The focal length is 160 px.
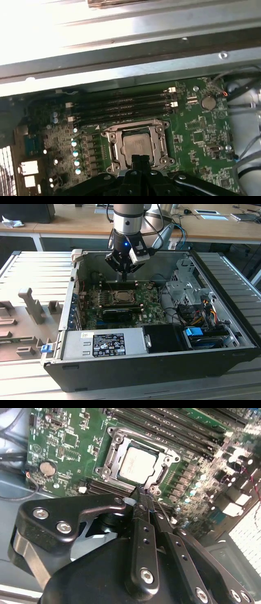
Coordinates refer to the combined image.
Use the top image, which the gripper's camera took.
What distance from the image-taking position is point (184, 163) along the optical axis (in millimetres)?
241

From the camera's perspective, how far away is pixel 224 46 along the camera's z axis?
0.094 m

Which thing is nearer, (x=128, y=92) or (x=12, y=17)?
(x=128, y=92)

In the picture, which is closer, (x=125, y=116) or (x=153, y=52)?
(x=153, y=52)

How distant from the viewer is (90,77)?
9.5 cm

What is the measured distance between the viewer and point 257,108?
25.4cm

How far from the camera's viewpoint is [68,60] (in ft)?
0.308

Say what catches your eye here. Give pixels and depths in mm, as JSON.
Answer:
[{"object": "cpu", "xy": [136, 144], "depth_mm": 234}]

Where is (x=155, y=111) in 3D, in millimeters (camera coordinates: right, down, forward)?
(38, 18, 241)

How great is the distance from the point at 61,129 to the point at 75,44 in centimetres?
14.1

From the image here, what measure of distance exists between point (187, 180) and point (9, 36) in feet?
1.092

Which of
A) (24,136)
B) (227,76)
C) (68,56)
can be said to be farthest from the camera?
(227,76)

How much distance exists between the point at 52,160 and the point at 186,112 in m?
0.213

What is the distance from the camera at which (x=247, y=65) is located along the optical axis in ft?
0.656

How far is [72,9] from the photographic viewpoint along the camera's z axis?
0.270 m

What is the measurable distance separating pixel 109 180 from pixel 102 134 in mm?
140

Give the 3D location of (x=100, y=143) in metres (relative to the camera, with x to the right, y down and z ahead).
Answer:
(-0.043, 0.065, 0.243)

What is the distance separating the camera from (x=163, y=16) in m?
0.268
